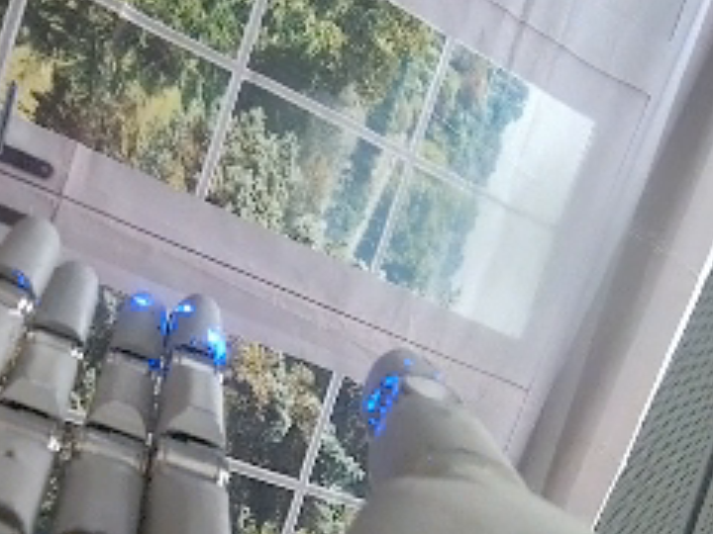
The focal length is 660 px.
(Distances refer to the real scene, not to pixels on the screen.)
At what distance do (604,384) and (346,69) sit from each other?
1.431ft

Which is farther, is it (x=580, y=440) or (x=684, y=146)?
(x=684, y=146)

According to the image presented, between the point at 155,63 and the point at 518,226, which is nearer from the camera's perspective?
the point at 155,63

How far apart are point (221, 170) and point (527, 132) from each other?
1.116 ft

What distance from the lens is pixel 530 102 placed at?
79.7 cm

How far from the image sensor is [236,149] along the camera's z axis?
63.6 centimetres

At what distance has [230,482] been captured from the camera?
630 millimetres

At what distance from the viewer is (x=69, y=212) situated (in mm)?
555

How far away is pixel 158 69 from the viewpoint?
1.971ft

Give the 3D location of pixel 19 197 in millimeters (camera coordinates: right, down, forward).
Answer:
(-285, -58, 533)

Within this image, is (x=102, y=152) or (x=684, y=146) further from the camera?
(x=684, y=146)

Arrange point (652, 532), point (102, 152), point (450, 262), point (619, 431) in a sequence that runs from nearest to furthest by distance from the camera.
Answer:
point (102, 152) < point (450, 262) < point (619, 431) < point (652, 532)

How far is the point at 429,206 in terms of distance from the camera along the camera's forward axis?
0.740 metres

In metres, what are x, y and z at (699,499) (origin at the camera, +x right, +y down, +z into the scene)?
(0.619, 0.416, 1.390)

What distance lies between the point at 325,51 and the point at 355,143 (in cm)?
8.3

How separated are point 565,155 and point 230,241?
38.8cm

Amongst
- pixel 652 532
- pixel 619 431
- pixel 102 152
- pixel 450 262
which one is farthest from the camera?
pixel 652 532

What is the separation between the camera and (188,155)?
612mm

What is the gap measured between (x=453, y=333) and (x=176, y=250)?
31.5cm

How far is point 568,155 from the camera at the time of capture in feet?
2.696

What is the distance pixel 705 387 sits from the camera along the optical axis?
1461 millimetres

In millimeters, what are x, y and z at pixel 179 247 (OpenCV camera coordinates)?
(-164, -18, 606)

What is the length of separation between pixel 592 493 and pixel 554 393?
11.6 centimetres
